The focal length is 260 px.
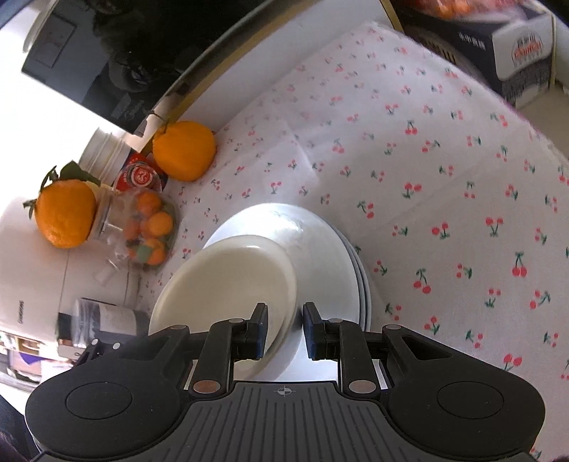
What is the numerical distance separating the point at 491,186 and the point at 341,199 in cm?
12.9

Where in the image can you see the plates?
(338, 262)

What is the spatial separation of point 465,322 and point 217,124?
43.1 cm

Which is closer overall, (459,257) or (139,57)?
(459,257)

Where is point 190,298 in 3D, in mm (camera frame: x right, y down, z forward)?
(-63, 35, 168)

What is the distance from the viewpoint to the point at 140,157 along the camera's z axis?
373 mm

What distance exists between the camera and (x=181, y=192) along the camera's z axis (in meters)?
0.392

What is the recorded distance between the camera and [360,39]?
272 millimetres

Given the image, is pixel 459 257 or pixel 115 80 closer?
pixel 459 257

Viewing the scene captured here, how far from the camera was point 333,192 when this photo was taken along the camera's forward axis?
0.233 meters

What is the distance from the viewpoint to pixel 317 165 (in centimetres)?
25.3

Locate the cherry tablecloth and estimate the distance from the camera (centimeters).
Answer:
(445, 178), 17.5 centimeters

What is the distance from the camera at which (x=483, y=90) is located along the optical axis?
0.528 ft

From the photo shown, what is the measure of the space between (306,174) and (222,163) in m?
0.154

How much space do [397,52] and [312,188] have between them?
0.672 feet

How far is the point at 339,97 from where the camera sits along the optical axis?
0.267m

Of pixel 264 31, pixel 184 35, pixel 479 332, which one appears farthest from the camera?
pixel 264 31

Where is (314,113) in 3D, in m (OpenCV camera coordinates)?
(0.034, -0.153, 0.281)

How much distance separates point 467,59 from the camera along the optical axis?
1.086 feet
